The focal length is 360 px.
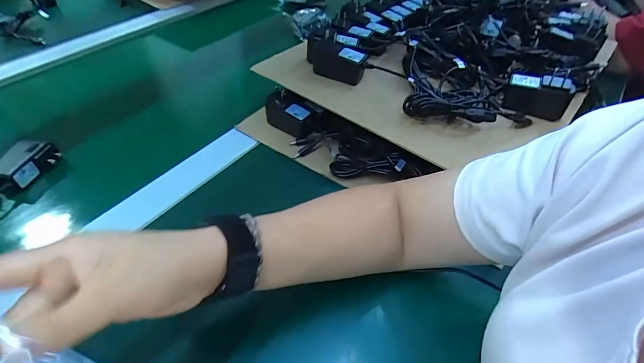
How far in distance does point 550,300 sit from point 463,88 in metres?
0.33

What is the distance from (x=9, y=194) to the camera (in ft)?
1.47

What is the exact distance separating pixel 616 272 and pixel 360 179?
30.0 cm

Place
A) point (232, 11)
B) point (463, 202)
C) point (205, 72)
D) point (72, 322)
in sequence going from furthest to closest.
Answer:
1. point (205, 72)
2. point (232, 11)
3. point (463, 202)
4. point (72, 322)

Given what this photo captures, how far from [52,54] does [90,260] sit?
785 millimetres

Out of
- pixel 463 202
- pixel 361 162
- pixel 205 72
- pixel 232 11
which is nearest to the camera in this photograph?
pixel 463 202

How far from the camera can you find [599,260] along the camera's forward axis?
0.609 feet

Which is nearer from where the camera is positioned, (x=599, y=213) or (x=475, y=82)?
(x=599, y=213)

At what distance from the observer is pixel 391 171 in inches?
17.39

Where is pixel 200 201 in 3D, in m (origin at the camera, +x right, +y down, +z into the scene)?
(-0.170, 0.028, 0.504)

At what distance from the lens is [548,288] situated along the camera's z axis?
0.21 meters

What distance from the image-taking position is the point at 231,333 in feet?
1.12

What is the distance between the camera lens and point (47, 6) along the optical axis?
821 mm

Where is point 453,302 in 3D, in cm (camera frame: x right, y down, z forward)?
(12.8, 11.8, 35.2)

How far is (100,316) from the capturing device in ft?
0.61

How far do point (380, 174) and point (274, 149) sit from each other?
0.492 ft

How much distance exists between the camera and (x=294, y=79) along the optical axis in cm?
50.9

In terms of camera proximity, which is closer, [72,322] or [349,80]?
[72,322]

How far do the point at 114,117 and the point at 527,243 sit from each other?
4.232ft

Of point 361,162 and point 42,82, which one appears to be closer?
point 361,162

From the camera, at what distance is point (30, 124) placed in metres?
1.06

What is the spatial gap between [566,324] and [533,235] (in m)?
0.05

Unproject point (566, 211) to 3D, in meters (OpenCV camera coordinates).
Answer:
(0.138, 0.017, 0.203)
